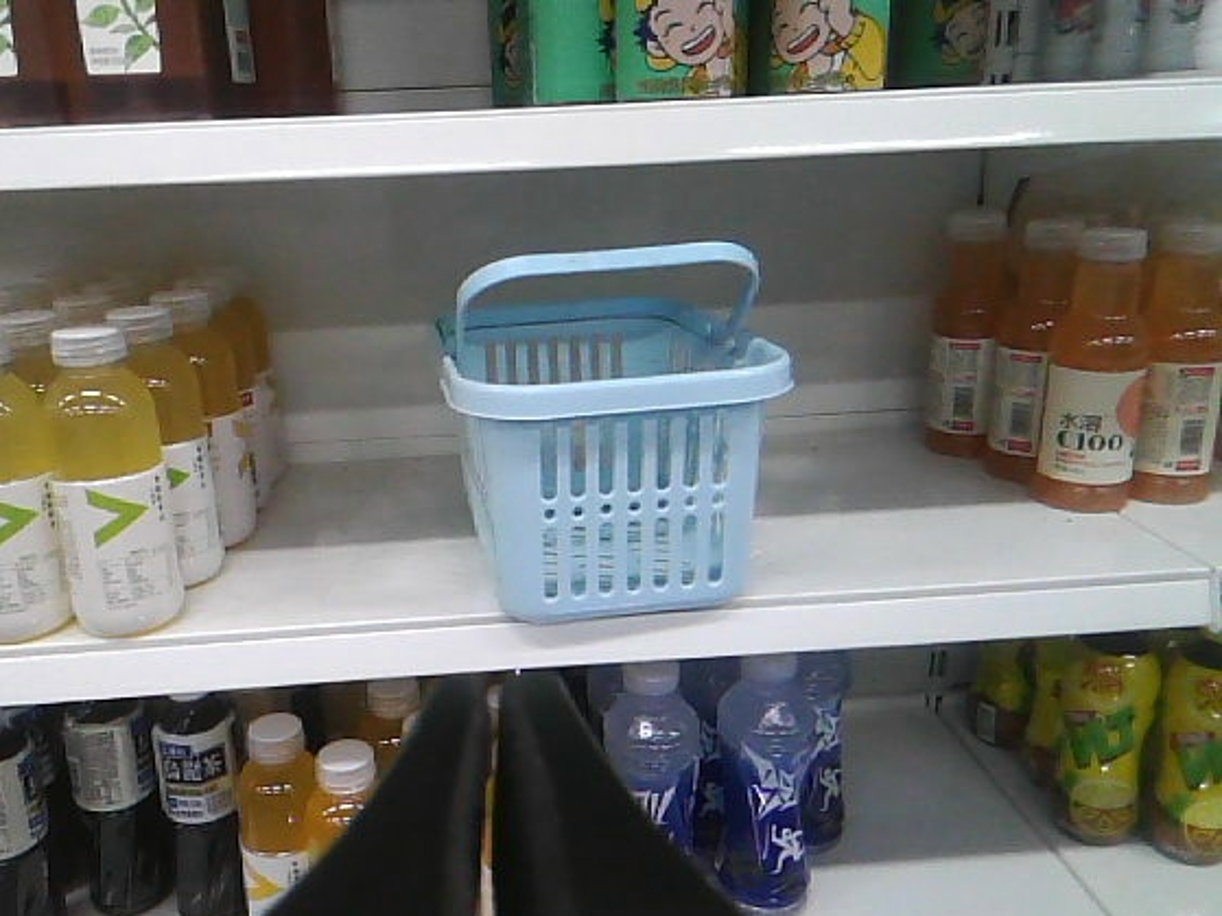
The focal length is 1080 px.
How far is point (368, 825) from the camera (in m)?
0.085
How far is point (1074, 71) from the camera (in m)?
0.832
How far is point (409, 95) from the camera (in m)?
0.889
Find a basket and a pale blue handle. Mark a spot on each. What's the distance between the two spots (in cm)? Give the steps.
Basket: pixel (613, 414), depth: about 58.1 cm
Pale blue handle: pixel (558, 263), depth: about 58.6 cm
Offset across the image: about 8.8 cm
Depth offset = 58.6 - 58.1 = 0.5 cm
Distance = sqrt(offset across the image^2 + depth offset^2) = sqrt(8.8^2 + 0.5^2) = 8.8 cm
